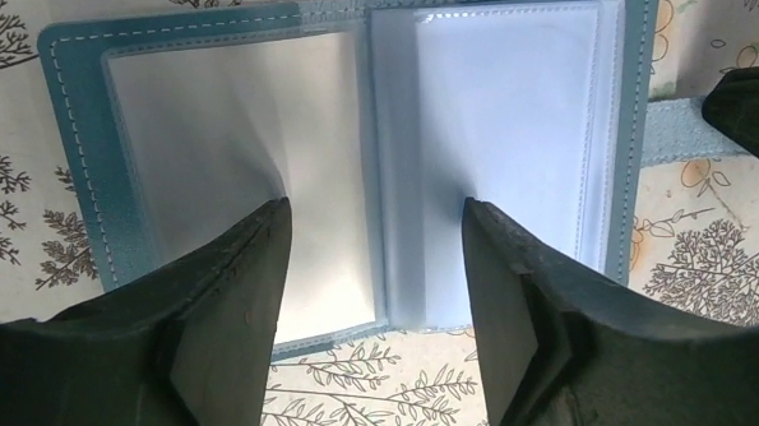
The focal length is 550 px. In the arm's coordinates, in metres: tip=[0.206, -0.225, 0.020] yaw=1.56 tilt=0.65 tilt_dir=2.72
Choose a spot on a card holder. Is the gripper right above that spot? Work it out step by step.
Card holder: at (385, 106)
Where the gripper would land: (370, 202)
Gap right in the image ~ 0.004 m
Gap up in the image ~ 0.028 m
Image right, in the arm's axes = (cos(yaw), sin(yaw)) = (cos(1.56), sin(1.56)) = (0.011, 1.000)
Image up, in the arm's axes = (-sin(yaw), cos(yaw)) = (-1.000, 0.011)
Move = gap right * image right + gap up * image up = 0.004 * (0.011, 1.000) + 0.028 * (-1.000, 0.011) = (-0.028, 0.004) m
Goal = tip + move = (0.206, -0.225) + (-0.028, 0.004) = (0.178, -0.221) m
Length of the move = sqrt((-0.028)**2 + 0.004**2) = 0.028 m
Lined up (within 0.02 m)? 0.028 >= 0.02, so no
